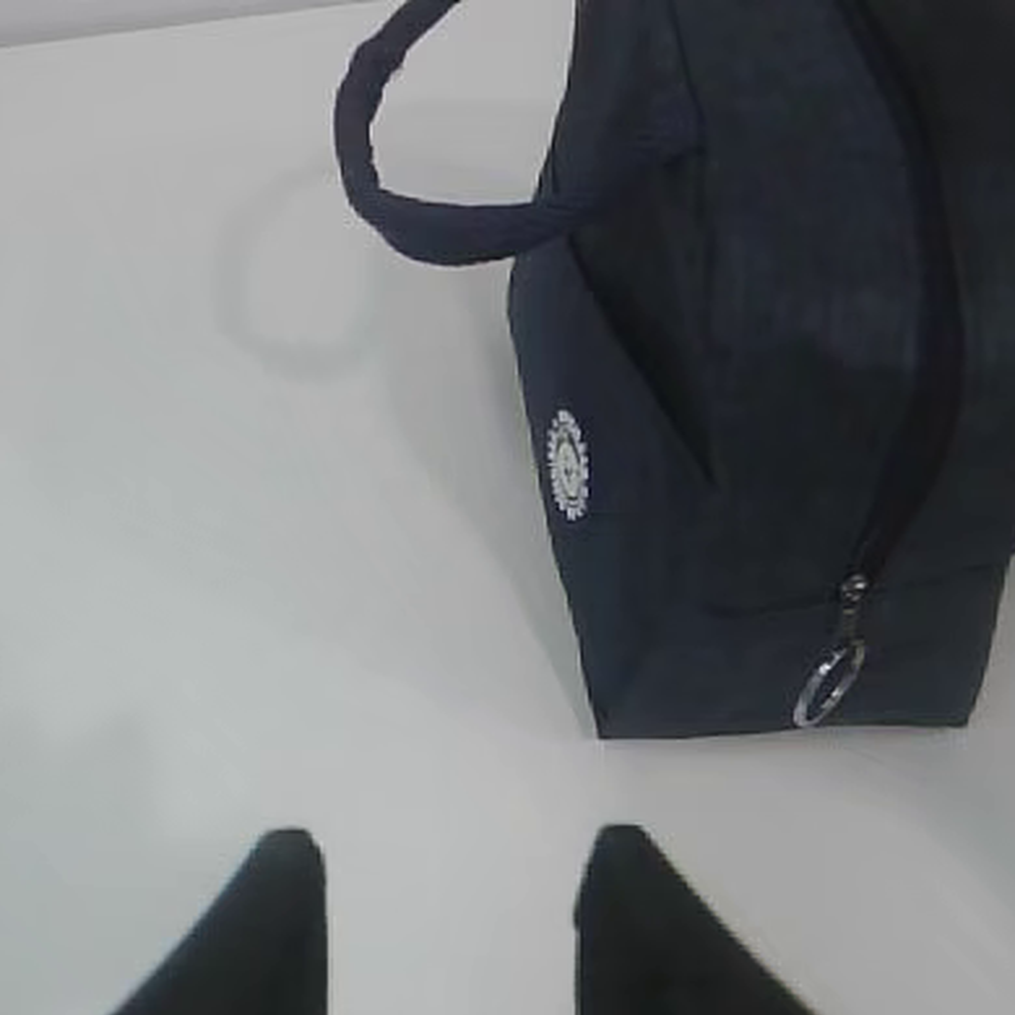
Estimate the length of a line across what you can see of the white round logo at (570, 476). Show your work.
Physical size ≈ 3.3 cm
Opposite edges: (560, 413), (578, 518)
Size in pixels = √((578 - 560)² + (518 - 413)²) = 107 px
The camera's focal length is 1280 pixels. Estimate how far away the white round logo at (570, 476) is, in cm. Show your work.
Depth = focal length × physical size / size in pixels = 1280 × 3.3 / 107 = 39.5 cm
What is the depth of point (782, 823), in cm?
39.6
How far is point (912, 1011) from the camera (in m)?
0.363
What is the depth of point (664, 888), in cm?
10.4
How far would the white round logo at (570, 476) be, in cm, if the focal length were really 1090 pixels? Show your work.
Depth = focal length × physical size / size in pixels = 1090 × 3.3 / 107 = 33.6 cm
